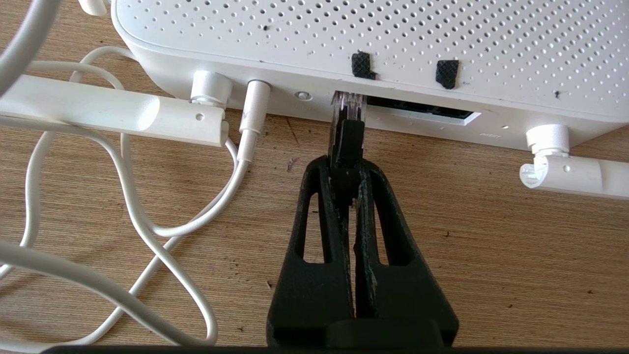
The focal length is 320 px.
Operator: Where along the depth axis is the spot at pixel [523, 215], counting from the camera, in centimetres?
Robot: 14.4 cm.
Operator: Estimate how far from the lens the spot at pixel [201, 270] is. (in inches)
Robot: 4.9 in.
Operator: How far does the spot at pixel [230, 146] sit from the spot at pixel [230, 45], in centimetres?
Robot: 4.1 cm.
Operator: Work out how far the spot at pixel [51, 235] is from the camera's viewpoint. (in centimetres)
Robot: 12.2 cm.
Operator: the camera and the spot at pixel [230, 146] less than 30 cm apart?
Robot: Yes.
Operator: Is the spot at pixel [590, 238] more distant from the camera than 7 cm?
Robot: Yes.
